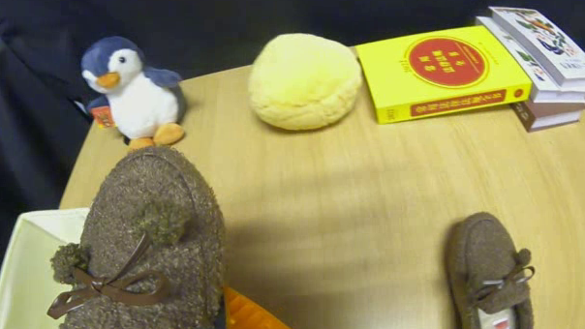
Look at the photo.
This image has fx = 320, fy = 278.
what is distance of pixel (12, 81) to the camera
I need it in metres. -> 0.583
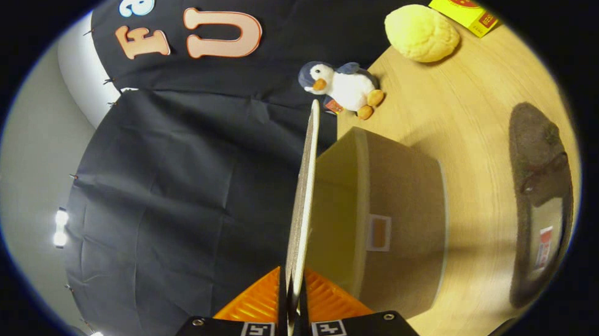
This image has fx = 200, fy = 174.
what is distance of the penguin plush at (341, 86) to the camera
I need it in metres. -> 0.462
